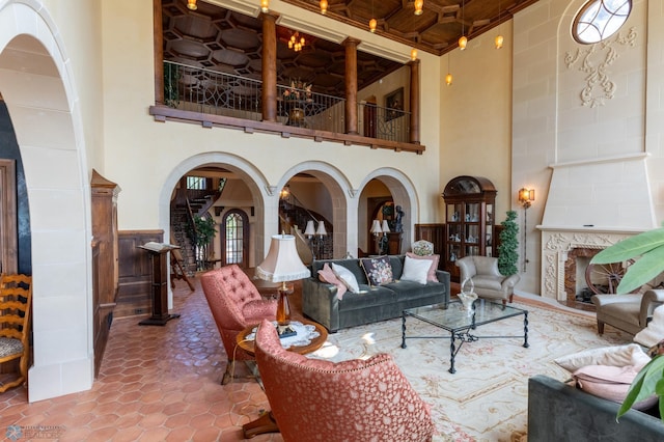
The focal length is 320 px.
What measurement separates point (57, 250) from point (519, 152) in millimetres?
7393

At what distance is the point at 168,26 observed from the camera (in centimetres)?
705

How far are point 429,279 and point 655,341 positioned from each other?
272cm

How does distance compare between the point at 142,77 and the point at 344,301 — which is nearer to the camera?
the point at 344,301

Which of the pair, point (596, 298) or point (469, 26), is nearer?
point (596, 298)

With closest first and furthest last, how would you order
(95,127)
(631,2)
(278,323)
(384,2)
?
(278,323) < (95,127) < (631,2) < (384,2)

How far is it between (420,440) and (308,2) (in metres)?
7.32

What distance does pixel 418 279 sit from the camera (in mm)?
5297

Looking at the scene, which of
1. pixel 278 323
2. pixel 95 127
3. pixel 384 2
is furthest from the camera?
pixel 384 2

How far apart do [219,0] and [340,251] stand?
5.48 metres

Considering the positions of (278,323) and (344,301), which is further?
(344,301)

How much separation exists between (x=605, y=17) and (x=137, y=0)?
7.76 m

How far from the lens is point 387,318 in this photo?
478 cm

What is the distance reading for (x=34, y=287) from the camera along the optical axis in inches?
109

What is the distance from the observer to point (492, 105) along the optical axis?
7125mm

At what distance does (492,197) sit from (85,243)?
6.85m

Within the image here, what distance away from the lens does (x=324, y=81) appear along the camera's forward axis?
984 centimetres

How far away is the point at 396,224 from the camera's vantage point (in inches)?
341

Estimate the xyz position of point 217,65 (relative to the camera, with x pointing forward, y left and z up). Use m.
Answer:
(8.97, 3.20, 4.32)

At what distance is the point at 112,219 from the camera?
3.67 metres

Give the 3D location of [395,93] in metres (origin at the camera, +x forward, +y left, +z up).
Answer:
(9.05, -1.80, 3.58)

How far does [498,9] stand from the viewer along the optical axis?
261 inches

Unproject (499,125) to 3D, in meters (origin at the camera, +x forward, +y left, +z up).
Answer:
(6.99, -3.64, 2.09)
